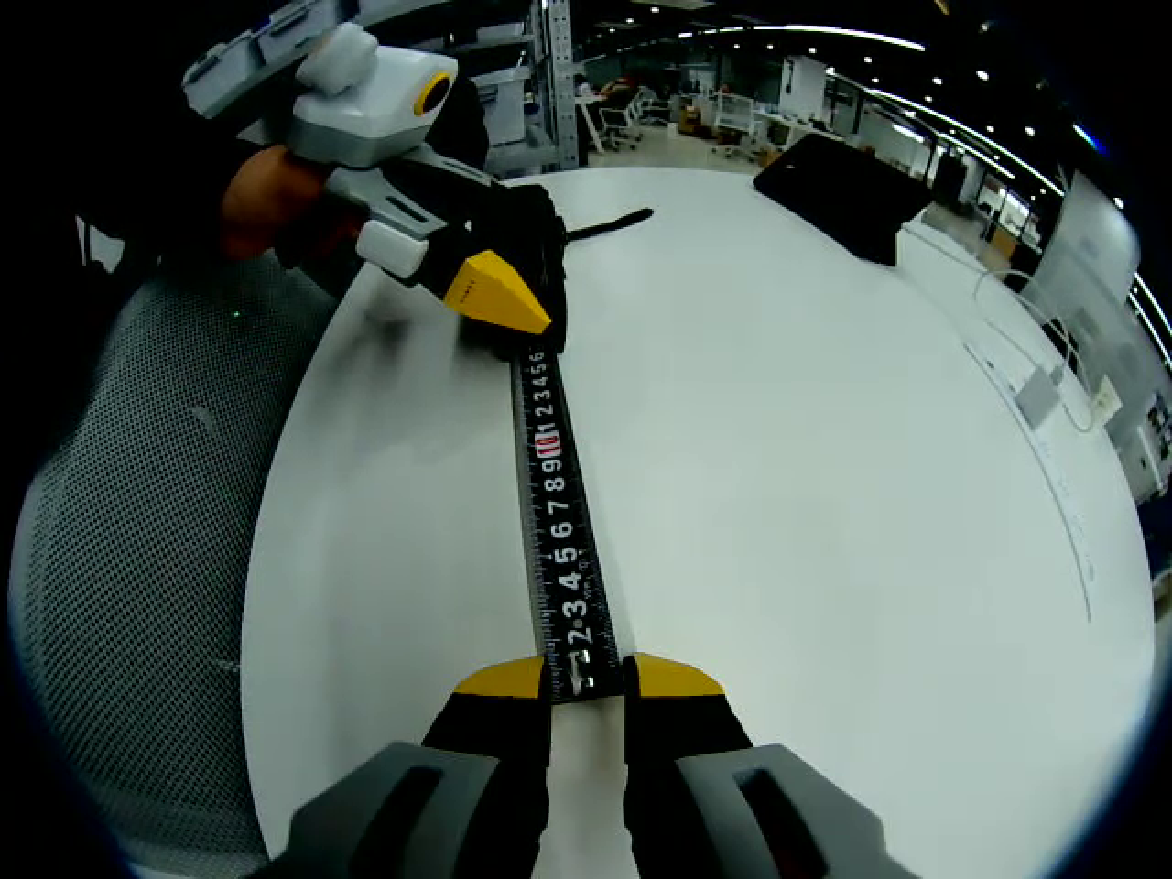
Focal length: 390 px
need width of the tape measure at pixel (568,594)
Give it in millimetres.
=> Probably around 23 millimetres.
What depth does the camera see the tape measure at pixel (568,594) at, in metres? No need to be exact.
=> 0.12 metres.
